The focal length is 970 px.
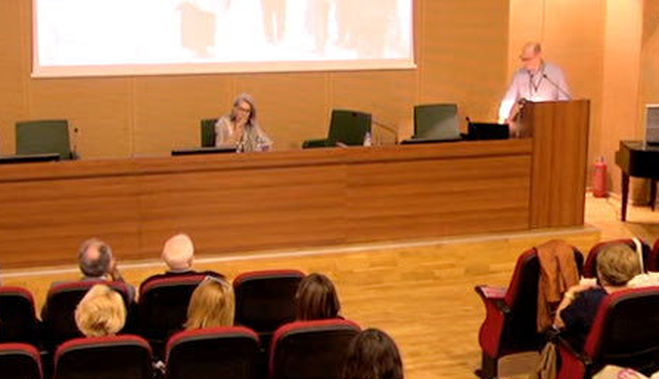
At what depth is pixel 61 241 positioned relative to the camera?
7.22 metres

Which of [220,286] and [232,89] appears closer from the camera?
[220,286]

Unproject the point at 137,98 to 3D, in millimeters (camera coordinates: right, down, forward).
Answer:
(-1832, -875, 9138)

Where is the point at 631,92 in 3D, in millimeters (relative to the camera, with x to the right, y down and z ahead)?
(3325, -1081, 11038)

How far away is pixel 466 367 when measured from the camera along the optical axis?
6.06 m

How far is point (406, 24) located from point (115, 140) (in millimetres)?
3155

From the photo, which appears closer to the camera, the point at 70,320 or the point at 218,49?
the point at 70,320

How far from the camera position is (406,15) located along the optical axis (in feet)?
32.4

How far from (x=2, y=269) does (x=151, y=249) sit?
113 centimetres

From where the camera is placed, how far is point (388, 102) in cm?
996

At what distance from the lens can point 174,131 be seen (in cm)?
931

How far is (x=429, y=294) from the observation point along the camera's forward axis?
7.45 metres

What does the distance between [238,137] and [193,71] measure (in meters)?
1.31

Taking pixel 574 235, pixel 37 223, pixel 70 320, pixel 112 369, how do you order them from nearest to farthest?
1. pixel 112 369
2. pixel 70 320
3. pixel 37 223
4. pixel 574 235

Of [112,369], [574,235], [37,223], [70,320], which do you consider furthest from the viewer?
[574,235]

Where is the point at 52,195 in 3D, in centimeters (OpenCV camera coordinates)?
(-208, 5, 714)

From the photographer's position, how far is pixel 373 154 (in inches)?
311

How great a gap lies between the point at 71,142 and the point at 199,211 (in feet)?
7.06

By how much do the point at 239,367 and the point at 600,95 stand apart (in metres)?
8.38

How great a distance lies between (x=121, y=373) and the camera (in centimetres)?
401

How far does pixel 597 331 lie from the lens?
15.5ft

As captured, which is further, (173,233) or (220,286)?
(173,233)

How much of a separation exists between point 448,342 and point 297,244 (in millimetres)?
1816
